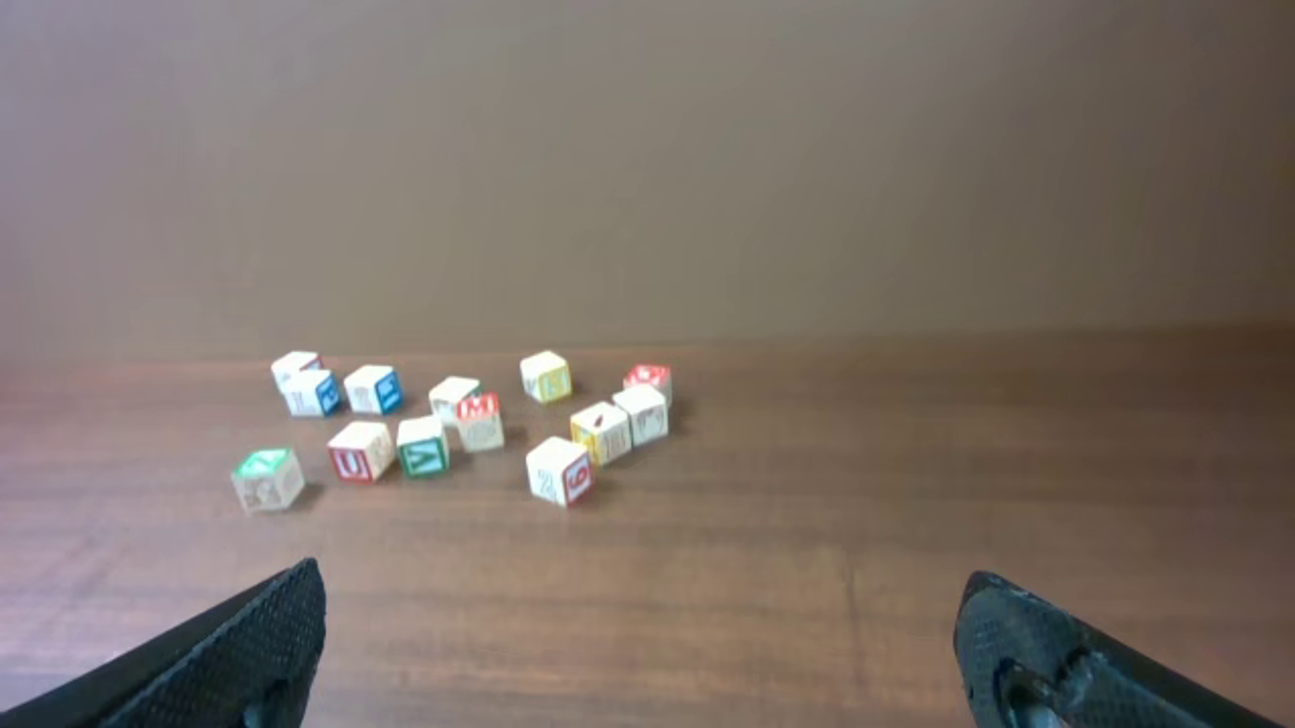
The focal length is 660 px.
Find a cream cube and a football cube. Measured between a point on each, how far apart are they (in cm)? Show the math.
Cream cube: pixel (559, 468), depth ≈ 41.2 cm
Football cube: pixel (361, 451), depth ≈ 45.5 cm
Difference in the image plane ≈ 14.4 cm
Depth difference = 45.5 − 41.2 = 4.3 cm
Distance = √(difference in the image plane² + depth difference²) = √(14.4² + 4.3²) = 15.0 cm
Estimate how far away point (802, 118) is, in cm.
54.3
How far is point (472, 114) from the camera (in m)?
0.566
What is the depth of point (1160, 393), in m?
0.485
